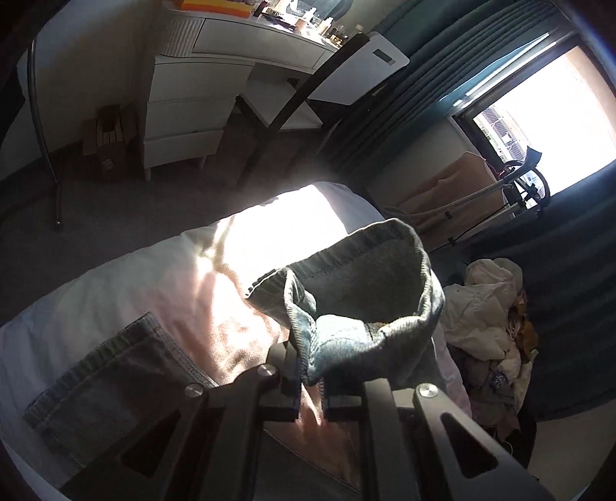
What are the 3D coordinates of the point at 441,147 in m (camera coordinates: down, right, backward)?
(-0.622, 0.719, -1.020)

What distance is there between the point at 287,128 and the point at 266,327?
80.8 cm

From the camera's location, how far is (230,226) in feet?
0.788

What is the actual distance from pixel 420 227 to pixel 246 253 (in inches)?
43.23

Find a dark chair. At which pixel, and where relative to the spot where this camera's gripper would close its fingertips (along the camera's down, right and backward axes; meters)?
[292,103], offset (-0.553, -0.051, -0.513)

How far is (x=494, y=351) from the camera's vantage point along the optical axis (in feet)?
2.241

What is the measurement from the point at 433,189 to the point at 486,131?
55.0 centimetres

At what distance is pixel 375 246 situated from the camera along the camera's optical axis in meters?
0.116

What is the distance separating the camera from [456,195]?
94.5cm

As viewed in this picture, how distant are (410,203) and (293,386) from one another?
1.272 metres

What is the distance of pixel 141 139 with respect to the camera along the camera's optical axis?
65.8cm

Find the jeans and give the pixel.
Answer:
(108, 389)

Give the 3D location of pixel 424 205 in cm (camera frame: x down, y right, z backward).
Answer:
(-29.6, 60.6, -109.7)

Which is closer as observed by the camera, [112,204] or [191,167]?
[112,204]

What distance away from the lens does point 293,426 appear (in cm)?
20.5

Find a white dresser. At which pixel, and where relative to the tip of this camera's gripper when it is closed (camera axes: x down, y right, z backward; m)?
(215, 92), offset (-0.645, -0.330, -0.504)

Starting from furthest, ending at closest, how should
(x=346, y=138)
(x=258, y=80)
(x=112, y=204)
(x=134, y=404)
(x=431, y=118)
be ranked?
(x=346, y=138) > (x=431, y=118) > (x=258, y=80) > (x=112, y=204) > (x=134, y=404)

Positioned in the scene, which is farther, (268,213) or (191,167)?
(191,167)

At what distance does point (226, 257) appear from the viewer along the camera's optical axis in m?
0.221

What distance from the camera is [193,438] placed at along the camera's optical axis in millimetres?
47
